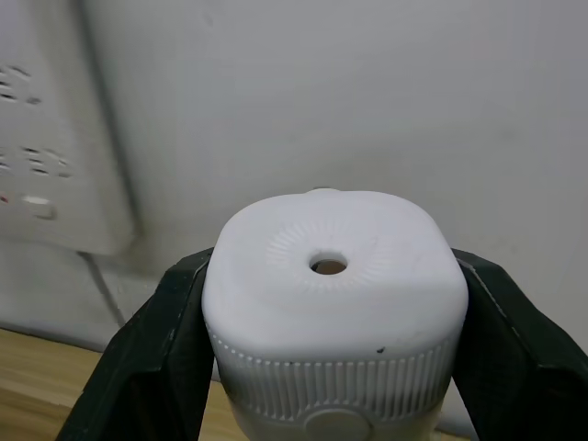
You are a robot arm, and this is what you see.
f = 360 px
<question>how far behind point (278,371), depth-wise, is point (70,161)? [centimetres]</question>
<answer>Around 13.3 cm.</answer>
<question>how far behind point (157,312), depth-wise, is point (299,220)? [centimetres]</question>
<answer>Around 2.1 cm.</answer>
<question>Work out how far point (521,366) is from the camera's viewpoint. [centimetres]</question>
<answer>Around 5.9 cm.</answer>
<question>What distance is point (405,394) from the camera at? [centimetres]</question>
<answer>Around 6.5 cm.</answer>
